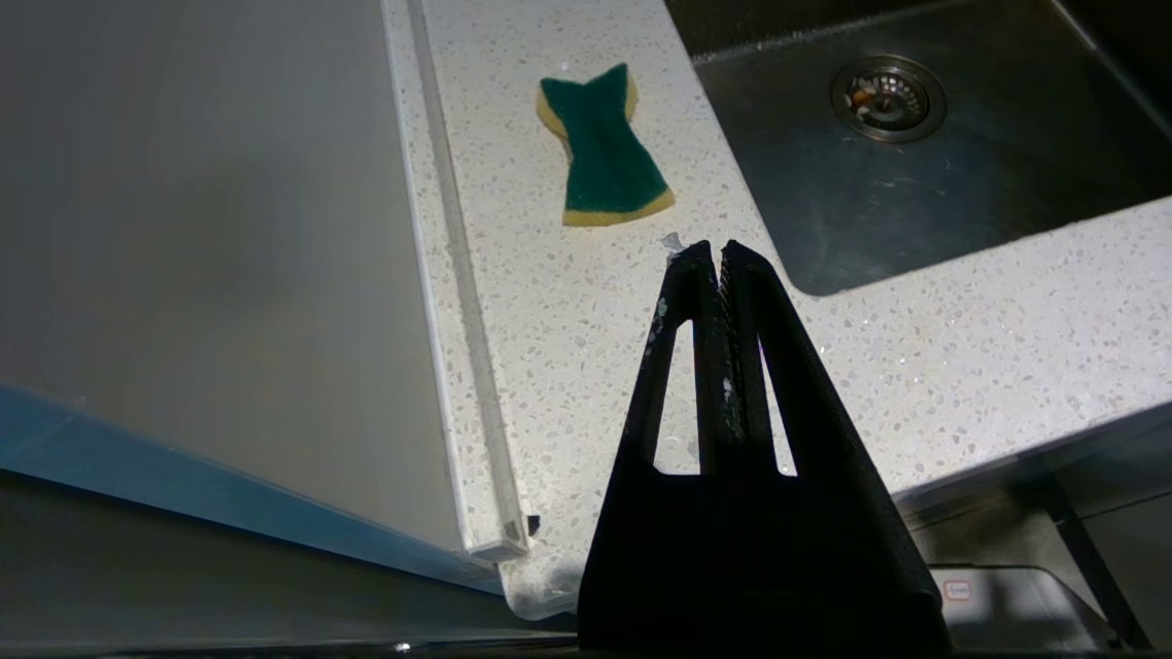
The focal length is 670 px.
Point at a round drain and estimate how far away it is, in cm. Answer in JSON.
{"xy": [890, 104], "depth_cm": 67.5}
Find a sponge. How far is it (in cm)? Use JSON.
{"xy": [620, 192], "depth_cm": 35.5}
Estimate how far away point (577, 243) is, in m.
0.356
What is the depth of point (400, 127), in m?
0.335
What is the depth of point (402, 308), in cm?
25.4
